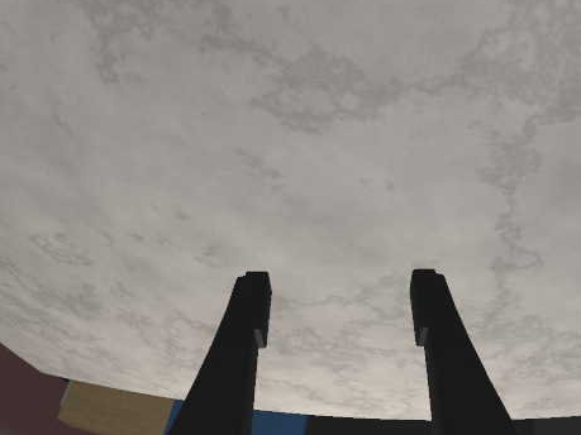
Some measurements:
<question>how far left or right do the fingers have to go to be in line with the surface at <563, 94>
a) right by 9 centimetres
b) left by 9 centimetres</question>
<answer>a</answer>
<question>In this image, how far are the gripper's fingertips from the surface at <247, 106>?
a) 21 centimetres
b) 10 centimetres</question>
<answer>b</answer>
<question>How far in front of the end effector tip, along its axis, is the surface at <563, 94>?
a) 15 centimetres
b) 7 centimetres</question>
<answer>b</answer>
